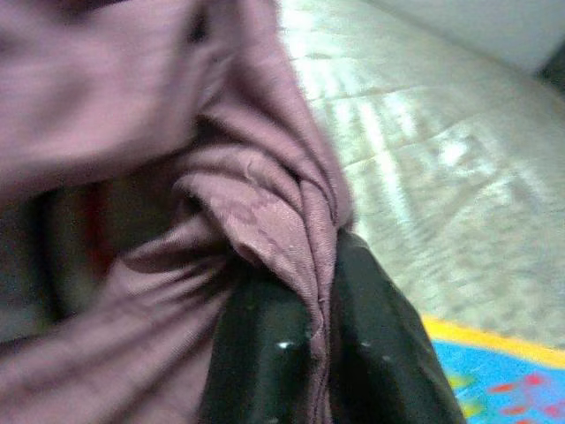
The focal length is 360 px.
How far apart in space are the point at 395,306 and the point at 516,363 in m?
0.20

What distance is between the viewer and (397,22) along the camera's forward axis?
37.27 inches

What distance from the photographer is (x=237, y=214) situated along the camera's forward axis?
0.07m

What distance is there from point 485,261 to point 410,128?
20.6 cm

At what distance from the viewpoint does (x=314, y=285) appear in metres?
0.06

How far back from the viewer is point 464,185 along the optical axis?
0.38 metres

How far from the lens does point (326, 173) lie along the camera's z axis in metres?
0.08

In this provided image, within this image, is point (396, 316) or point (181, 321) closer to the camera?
point (396, 316)

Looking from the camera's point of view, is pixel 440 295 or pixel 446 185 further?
pixel 446 185

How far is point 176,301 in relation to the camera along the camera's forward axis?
0.09 meters

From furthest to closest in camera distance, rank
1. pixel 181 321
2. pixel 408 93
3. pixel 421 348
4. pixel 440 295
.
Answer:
1. pixel 408 93
2. pixel 440 295
3. pixel 181 321
4. pixel 421 348

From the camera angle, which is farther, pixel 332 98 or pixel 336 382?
pixel 332 98

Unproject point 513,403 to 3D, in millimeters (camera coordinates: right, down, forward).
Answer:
(119, 101, 184)

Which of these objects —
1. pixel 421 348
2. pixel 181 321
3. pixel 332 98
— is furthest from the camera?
pixel 332 98

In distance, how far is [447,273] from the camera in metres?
0.26

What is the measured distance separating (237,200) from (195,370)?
1.66 inches

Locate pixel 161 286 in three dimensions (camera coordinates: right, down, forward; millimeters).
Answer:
(-31, 19, 89)

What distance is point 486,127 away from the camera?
555 mm

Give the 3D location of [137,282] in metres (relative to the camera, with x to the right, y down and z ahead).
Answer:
(-0.038, 0.019, 0.091)

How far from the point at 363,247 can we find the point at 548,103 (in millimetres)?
1083

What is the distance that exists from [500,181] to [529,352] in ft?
0.83

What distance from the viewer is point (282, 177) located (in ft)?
0.25
